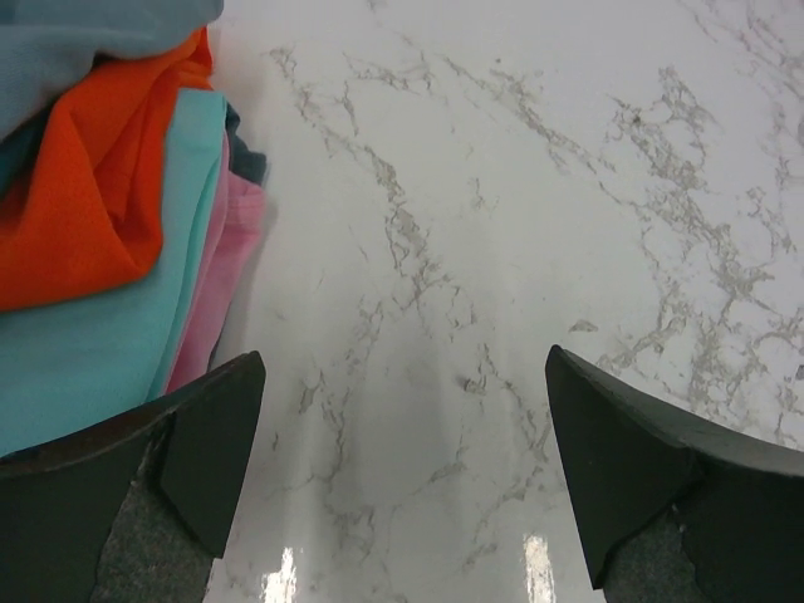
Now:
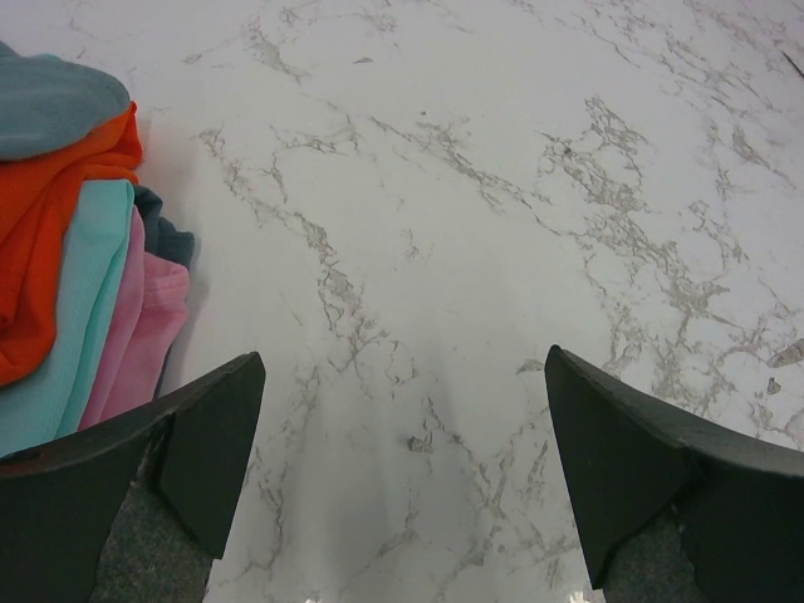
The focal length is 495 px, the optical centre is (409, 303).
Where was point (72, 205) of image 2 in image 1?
[170, 111]
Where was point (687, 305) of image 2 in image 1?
[733, 288]
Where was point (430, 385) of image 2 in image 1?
[487, 332]
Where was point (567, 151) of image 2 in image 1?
[636, 120]
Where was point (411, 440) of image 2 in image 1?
[466, 381]
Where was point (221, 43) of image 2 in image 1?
out of view
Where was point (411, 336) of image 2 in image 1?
[472, 283]
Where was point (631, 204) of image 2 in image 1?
[692, 182]
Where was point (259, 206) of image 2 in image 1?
[329, 135]
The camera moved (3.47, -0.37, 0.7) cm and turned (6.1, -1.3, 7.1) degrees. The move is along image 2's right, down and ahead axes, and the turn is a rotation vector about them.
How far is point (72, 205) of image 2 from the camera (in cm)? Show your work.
Match in image 1: (170, 111)
Lens distortion: small
Corrected for the turn = (170, 111) rotated by (-6.1, 1.3, -7.1) degrees = (173, 200)
Disparity in x = 173 - 72 = 101 px
Pixels from centre = 173 - 409 = -236 px
Depth = (focal length × move right - pixels from centre × move ahead) / disparity = (495 × 3.47 - (-236) × 0.7) / 101 = (1717.65 - (-165.2)) / 101 = 1882.85 / 101 = 18.6 cm
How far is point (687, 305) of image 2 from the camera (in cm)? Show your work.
Match in image 1: (733, 288)
Lens distortion: small
Corrected for the turn = (733, 288) rotated by (-6.1, 1.3, -7.1) degrees = (747, 300)
Disparity in x = 747 - 687 = 60 px
Pixels from centre = 747 - 409 = 338 px
Depth = (focal length × move right - pixels from centre × move ahead) / disparity = (495 × 3.47 - 338 × 0.7) / 60 = (1717.65 - 236.6) / 60 = 1481.05 / 60 = 24.7 cm
